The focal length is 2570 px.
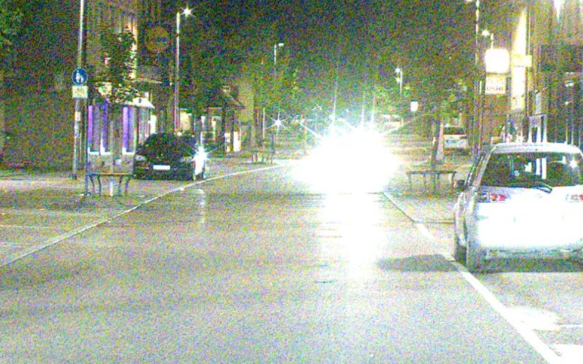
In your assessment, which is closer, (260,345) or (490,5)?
(260,345)

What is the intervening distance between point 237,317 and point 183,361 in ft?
14.0

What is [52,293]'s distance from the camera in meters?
26.2

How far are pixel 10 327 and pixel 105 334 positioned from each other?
53.3 inches

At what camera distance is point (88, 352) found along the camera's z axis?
63.9 feet

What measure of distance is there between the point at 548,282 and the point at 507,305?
3.60 metres

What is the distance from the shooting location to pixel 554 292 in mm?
26190

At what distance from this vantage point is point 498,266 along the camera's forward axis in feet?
99.6

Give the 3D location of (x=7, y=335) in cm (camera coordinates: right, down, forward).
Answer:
(-233, 125, 2106)

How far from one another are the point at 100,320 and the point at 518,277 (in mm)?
8194

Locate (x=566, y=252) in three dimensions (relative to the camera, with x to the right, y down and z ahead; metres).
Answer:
(3.27, 0.83, 30.52)

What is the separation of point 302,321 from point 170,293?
3.96m

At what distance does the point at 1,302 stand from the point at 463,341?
20.0ft

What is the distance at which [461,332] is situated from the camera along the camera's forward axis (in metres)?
21.3

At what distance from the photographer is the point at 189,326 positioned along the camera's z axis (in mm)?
22026

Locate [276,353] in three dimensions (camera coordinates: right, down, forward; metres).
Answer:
(-0.12, 1.29, 19.43)

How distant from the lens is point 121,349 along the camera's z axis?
64.3 ft

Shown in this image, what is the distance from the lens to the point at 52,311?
23920 millimetres

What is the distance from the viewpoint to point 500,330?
70.7ft
